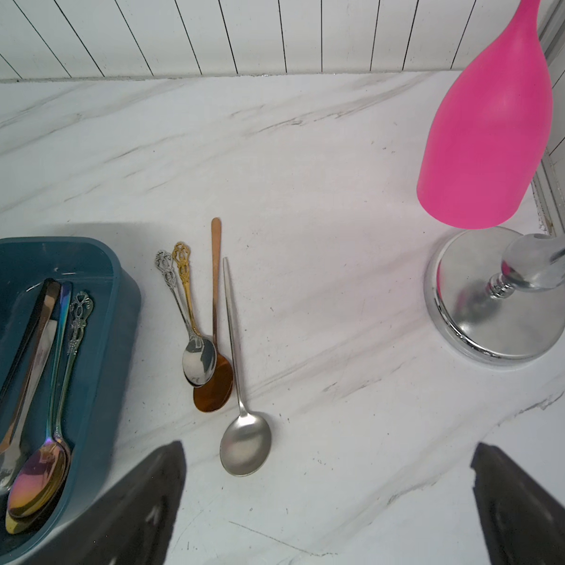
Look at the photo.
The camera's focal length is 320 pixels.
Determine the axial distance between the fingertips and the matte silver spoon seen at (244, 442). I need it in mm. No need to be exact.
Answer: Along where the gripper points, the separation between its tips and the matte silver spoon seen at (244, 442) is 137 mm.
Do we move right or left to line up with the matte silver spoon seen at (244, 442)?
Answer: With respect to the fingers, the matte silver spoon seen at (244, 442) is located on the left.
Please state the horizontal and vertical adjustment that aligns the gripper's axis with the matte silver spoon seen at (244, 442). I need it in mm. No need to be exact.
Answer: The in-plane displacement from the gripper axis to the matte silver spoon seen at (244, 442) amounts to 79 mm left and 166 mm down.
